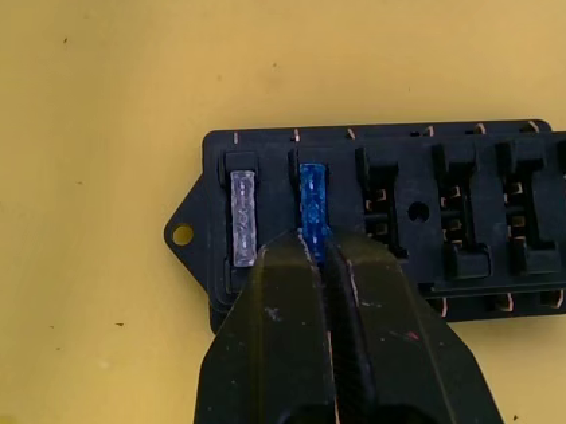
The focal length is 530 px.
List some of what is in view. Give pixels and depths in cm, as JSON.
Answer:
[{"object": "black fuse box", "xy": [417, 222], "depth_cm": 11.7}, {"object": "grey fuse", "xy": [244, 219], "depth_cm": 10.9}, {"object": "blue fuse", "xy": [312, 201], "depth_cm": 11.0}]

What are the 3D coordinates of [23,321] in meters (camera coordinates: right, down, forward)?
(-0.062, 0.026, 0.124)

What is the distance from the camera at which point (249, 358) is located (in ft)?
0.208

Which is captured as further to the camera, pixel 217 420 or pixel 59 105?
pixel 59 105

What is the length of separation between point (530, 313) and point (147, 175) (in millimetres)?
102

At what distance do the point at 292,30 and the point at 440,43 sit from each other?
1.70 inches

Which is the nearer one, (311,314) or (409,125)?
(311,314)

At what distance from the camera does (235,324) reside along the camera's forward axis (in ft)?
0.224

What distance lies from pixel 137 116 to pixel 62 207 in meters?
0.030

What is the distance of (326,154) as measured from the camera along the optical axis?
0.381 feet

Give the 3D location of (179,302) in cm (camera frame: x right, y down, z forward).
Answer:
(-2.6, 2.2, 13.0)

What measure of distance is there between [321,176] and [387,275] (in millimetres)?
40

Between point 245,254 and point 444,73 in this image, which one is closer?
point 245,254

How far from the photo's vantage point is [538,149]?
0.118m

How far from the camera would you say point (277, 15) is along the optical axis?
146 millimetres

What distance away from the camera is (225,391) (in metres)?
0.060

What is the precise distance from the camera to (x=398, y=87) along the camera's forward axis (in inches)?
5.80

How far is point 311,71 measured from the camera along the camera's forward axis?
0.475ft
